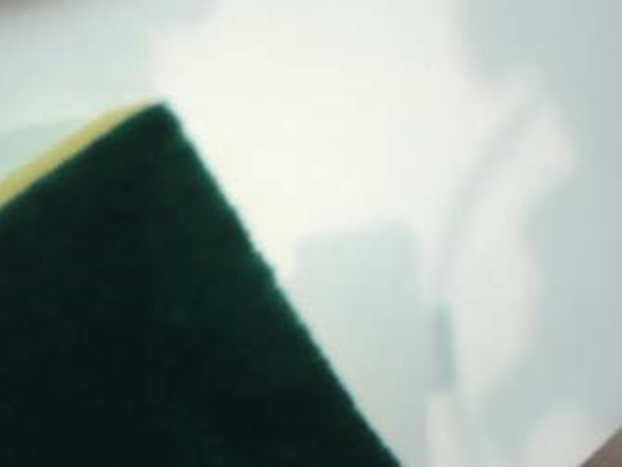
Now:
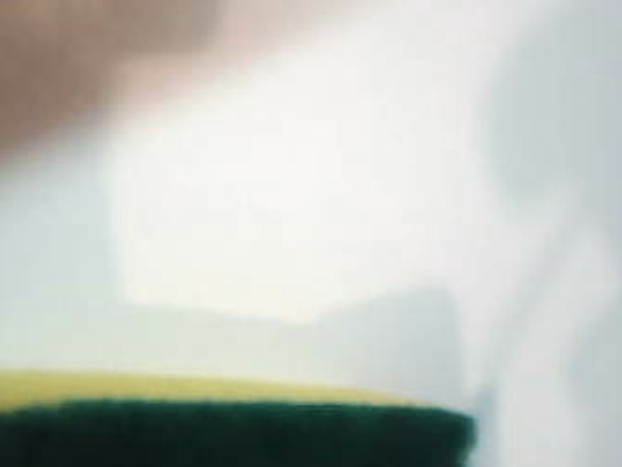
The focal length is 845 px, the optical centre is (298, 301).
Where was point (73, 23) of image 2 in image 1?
out of view
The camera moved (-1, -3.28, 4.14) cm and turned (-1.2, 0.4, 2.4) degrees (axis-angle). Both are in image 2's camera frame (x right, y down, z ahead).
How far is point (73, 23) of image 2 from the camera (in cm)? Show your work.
Match in image 1: out of view, so can't triangulate
Estimated depth ≈ 10.6 cm
